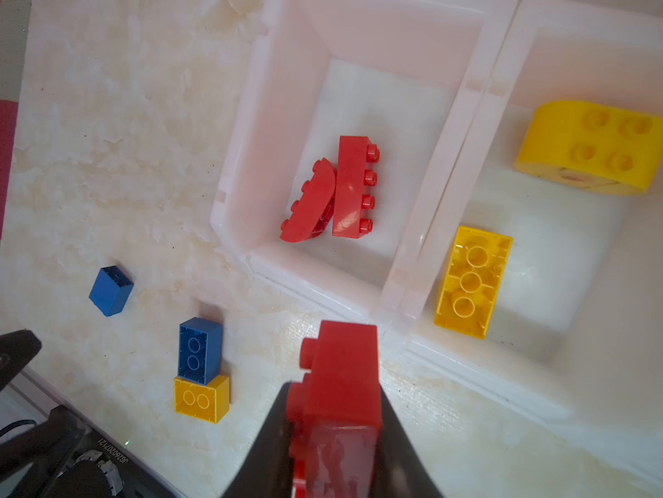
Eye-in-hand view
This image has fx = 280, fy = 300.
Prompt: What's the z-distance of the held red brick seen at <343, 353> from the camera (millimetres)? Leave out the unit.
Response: 84

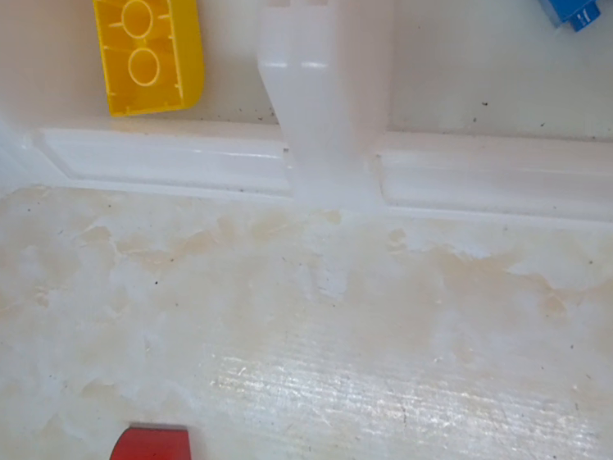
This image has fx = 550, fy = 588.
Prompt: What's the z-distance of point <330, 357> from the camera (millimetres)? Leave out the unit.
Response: 231

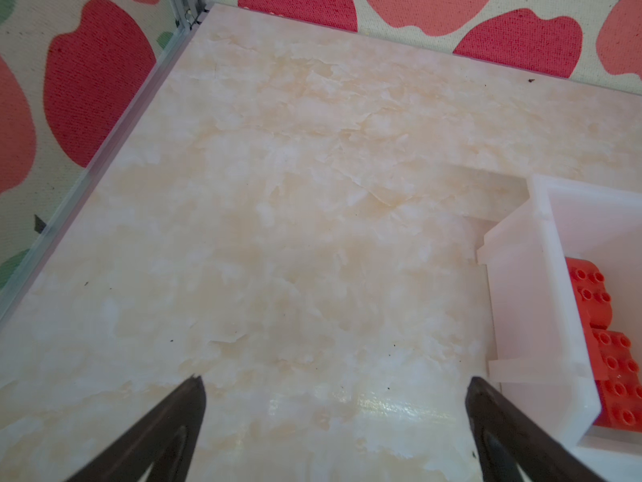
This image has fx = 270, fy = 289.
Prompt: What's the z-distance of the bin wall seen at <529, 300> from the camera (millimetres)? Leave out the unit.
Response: 177

